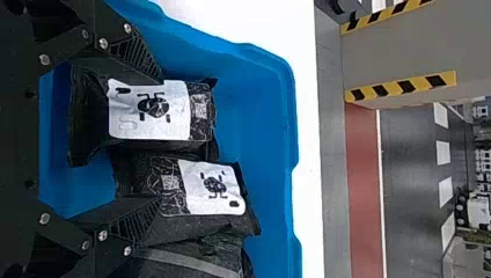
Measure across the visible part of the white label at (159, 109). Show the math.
Real span ≈ 6.3 cm
Edges: (110, 108), (189, 110)
Apparent span = √((189 − 110)² + (110 − 108)²) = 79 px
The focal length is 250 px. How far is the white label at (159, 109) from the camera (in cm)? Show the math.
Depth = focal length × real span / apparent span = 250 × 6.3 / 79 = 19.9 cm
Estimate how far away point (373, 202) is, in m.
2.71
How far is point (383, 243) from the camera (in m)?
2.86
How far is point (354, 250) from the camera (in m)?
2.32
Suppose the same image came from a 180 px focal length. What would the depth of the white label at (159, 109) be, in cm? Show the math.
Depth = focal length × real span / apparent span = 180 × 6.3 / 79 = 14.4 cm
